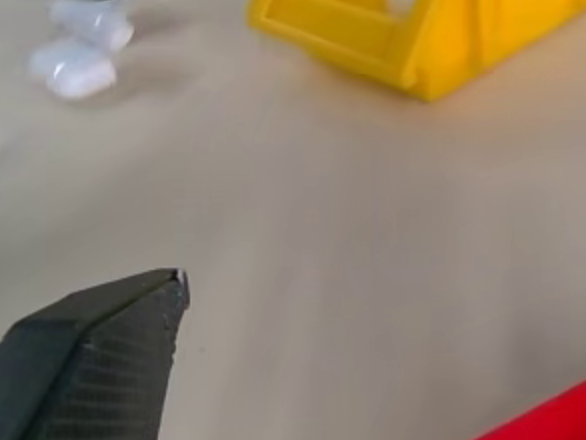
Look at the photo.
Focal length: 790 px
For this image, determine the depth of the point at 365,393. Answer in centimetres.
Roughly 24.8 centimetres.
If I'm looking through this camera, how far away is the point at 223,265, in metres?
Somewhere near 0.314 metres.
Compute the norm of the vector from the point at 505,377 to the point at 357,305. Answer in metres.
Roughly 0.062 metres.
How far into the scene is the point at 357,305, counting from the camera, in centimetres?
Roughly 28.1 centimetres.
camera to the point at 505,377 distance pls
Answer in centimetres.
The camera is 24.1 centimetres from the point at 505,377.
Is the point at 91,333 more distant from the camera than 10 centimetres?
Nope.
